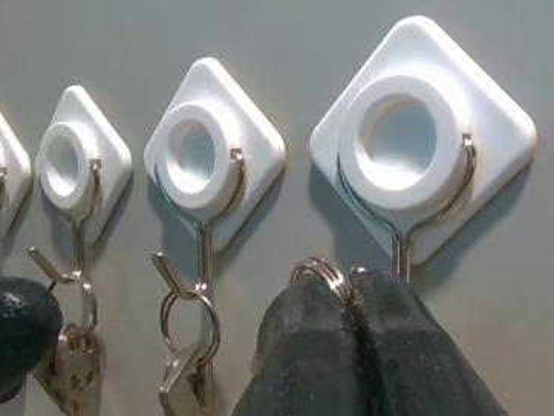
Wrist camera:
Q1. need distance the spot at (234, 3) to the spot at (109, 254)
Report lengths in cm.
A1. about 9.1 centimetres

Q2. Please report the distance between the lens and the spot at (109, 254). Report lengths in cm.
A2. about 20.7 centimetres

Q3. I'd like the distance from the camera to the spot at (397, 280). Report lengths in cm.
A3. about 9.7 centimetres

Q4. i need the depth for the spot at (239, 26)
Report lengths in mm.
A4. about 165 millimetres

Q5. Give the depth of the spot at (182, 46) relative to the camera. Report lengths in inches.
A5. about 7.0 inches

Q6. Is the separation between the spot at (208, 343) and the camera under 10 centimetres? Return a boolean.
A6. false

